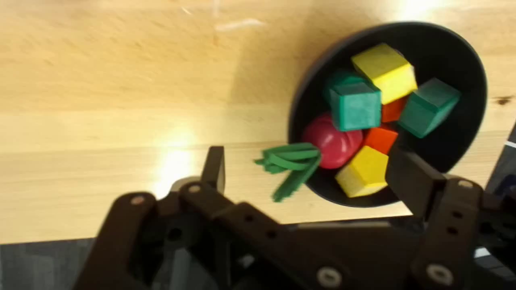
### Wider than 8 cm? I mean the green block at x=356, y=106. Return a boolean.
false

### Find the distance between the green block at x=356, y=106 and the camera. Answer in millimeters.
240 mm

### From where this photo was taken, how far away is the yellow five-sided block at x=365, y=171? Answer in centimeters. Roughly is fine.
27 cm

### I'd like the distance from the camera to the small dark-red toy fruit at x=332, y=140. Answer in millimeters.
268 mm

